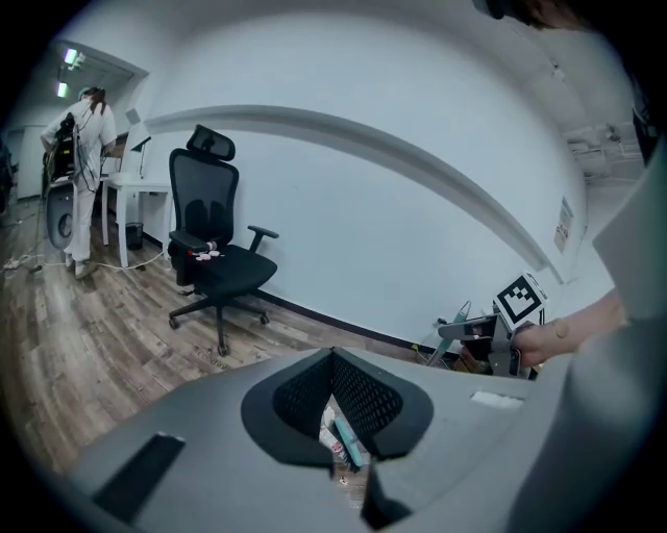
> Depth estimate for the surface at (281, 279), please. Give it in millimetres.
1291 mm or so.
> What distance separates the surface at (405, 184) from the camera in millimetres?
I'd estimate 963 mm.
> If I'm looking through this camera, how far away is the surface at (395, 199) in millimetres?
The surface at (395, 199) sits about 1003 mm away.
> Need depth of the surface at (344, 177) from the camera. Give it in millimetres.
993 mm or so.
